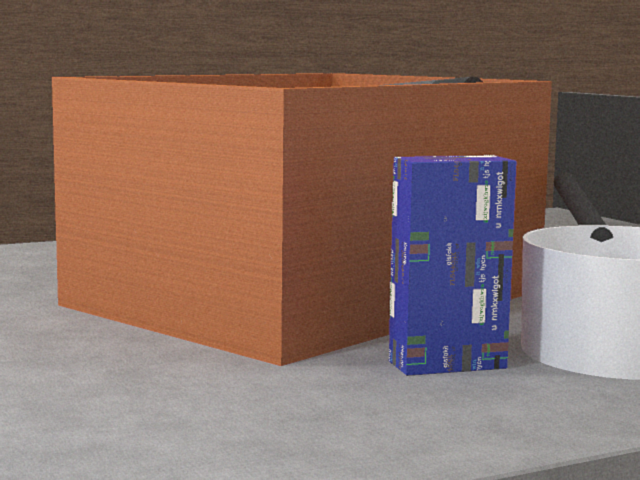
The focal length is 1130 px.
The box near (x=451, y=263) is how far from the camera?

approximately 34.4 in

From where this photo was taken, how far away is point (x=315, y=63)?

approximately 159.3 in

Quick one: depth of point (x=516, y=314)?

approximately 42.8 in

